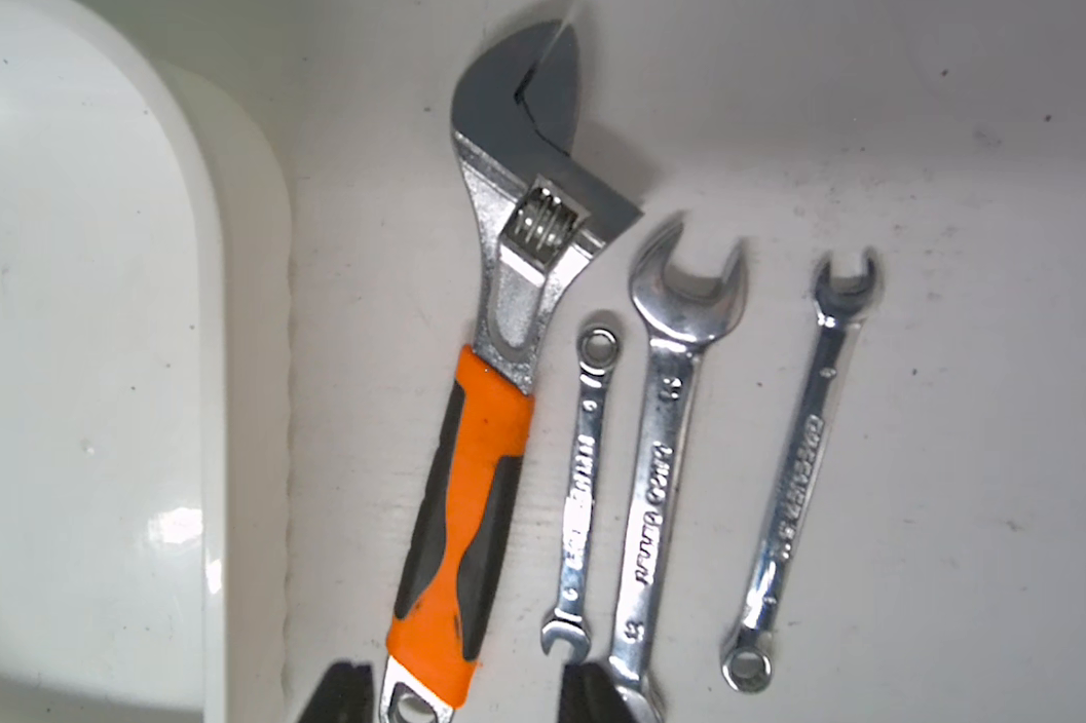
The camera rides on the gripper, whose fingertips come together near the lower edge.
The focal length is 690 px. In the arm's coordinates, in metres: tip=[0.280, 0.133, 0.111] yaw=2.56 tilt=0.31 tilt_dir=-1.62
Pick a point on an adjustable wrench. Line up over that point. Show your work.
Adjustable wrench: pixel (552, 215)
Where the gripper would land: (507, 438)
Error right in the image ~ 0.010 m
Error up in the image ~ 0.056 m
Image right, in the arm's axes = (cos(yaw), sin(yaw)) = (cos(2.56), sin(2.56)) = (-0.836, 0.549)
Image up, in the arm's axes = (-sin(yaw), cos(yaw)) = (-0.549, -0.836)
Move = error right * image right + error up * image up = 0.010 * (-0.836, 0.549) + 0.056 * (-0.549, -0.836) = (-0.039, -0.041) m
Target = tip + move = (0.280, 0.133) + (-0.039, -0.041) = (0.241, 0.092) m
Distance to move = sqrt((-0.039)**2 + (-0.041)**2) = 0.057 m
Lined up already (within 0.02 m)? 0.057 >= 0.02, so no
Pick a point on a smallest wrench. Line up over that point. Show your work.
Smallest wrench: pixel (565, 625)
Where the gripper would land: (507, 438)
Error right in the image ~ 0.018 m
Error up in the image ~ -0.059 m
Image right, in the arm's axes = (cos(yaw), sin(yaw)) = (cos(2.56), sin(2.56)) = (-0.836, 0.549)
Image up, in the arm's axes = (-sin(yaw), cos(yaw)) = (-0.549, -0.836)
Move = error right * image right + error up * image up = 0.018 * (-0.836, 0.549) + (-0.059) * (-0.549, -0.836) = (0.017, 0.059) m
Target = tip + move = (0.280, 0.133) + (0.017, 0.059) = (0.297, 0.192) m
Distance to move = sqrt(0.017**2 + 0.059**2) = 0.061 m
Lined up already (within 0.02 m)? 0.061 >= 0.02, so no
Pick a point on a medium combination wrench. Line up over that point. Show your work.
Medium combination wrench: pixel (847, 296)
Where the gripper would land: (507, 438)
Error right in the image ~ 0.085 m
Error up in the image ~ 0.037 m
Image right, in the arm's axes = (cos(yaw), sin(yaw)) = (cos(2.56), sin(2.56)) = (-0.836, 0.549)
Image up, in the arm's axes = (-sin(yaw), cos(yaw)) = (-0.549, -0.836)
Move = error right * image right + error up * image up = 0.085 * (-0.836, 0.549) + 0.037 * (-0.549, -0.836) = (-0.091, 0.016) m
Target = tip + move = (0.280, 0.133) + (-0.091, 0.016) = (0.189, 0.149) m
Distance to move = sqrt((-0.091)**2 + 0.016**2) = 0.092 m
Lined up already (within 0.02 m)? 0.092 >= 0.02, so no
